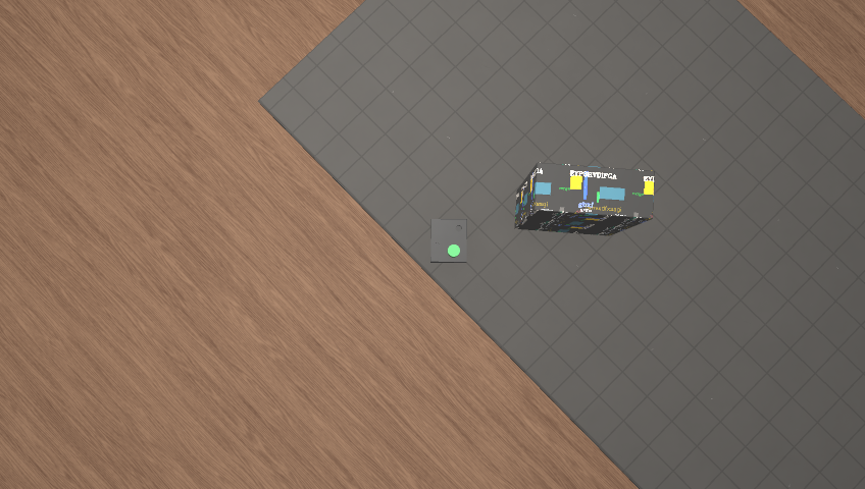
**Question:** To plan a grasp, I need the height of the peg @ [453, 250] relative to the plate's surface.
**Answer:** 2 cm

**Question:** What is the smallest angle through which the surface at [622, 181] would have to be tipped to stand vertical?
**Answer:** 90°

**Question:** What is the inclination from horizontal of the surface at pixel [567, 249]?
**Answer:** 0°

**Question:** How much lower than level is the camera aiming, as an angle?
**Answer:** 85°

